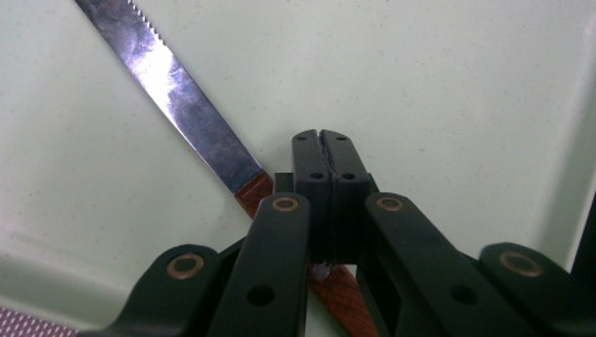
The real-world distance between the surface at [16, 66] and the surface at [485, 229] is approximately 18 cm.
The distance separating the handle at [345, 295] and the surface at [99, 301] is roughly 8 cm.
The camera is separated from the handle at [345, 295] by 10 cm.
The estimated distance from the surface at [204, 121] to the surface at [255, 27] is 4 cm.
